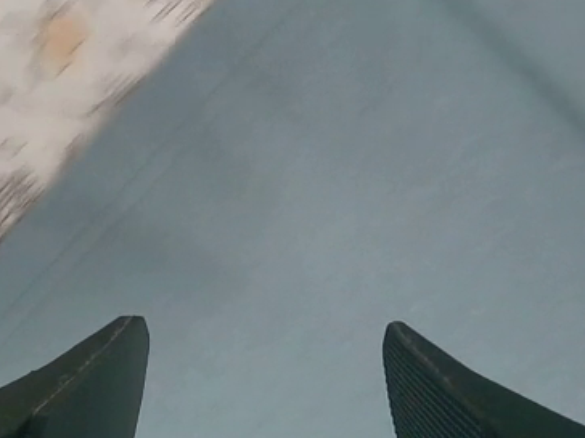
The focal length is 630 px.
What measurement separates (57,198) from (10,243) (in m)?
0.022

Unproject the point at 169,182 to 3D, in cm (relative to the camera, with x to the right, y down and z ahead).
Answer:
(-3.9, -1.1, 19.9)

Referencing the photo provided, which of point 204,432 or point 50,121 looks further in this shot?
point 204,432

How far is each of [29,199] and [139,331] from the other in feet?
0.250

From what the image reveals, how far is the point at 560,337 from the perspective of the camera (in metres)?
0.250

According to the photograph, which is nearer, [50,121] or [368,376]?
[50,121]

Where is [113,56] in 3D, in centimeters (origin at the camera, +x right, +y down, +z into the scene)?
(-5.2, -4.6, 18.2)

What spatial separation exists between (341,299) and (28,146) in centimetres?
11.6

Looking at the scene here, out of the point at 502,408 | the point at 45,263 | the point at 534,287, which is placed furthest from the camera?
the point at 534,287

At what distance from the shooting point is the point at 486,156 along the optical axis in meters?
0.214

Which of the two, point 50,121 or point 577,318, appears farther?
point 577,318

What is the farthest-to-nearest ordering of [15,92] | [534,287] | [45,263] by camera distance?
[534,287] → [45,263] → [15,92]

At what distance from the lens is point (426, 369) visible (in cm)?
10.8

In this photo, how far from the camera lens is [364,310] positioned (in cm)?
22.9

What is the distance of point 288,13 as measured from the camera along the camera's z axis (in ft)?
0.610

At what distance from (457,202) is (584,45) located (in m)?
0.062

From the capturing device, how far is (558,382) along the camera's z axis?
0.259 metres

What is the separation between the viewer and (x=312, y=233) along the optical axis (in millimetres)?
214

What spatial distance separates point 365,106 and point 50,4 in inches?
3.78

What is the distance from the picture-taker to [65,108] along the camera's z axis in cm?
18.5

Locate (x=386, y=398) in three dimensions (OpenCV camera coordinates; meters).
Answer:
(0.037, 0.071, 0.248)

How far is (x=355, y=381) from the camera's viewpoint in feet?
0.792
